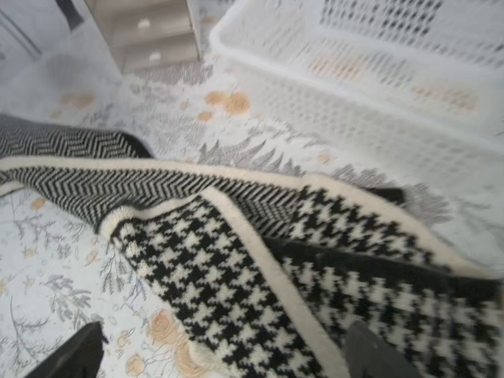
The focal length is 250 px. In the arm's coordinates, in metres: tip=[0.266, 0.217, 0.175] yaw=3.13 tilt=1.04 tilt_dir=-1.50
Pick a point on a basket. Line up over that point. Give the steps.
Basket: pixel (430, 66)
Going straight down, the gripper lands at: (248, 353)
Error right in the image ≈ 0.272 m
Error up in the image ≈ 0.327 m
Image right, in the arm's axes = (cos(yaw), sin(yaw)) = (cos(3.13), sin(3.13)) = (-1.000, 0.012)
Image up, in the arm's axes = (-sin(yaw), cos(yaw)) = (-0.012, -1.000)
Move = error right × image right + error up × image up = 0.272 × (-1.000, 0.012) + 0.327 × (-0.012, -1.000) = (-0.276, -0.324) m
Goal = tip + move = (0.266, 0.217) + (-0.276, -0.324) = (-0.010, -0.107) m
Length of the move = √((-0.276)² + (-0.324)²) = 0.426 m
Lined up already (within 0.02 m)? 0.426 ≥ 0.02, so no
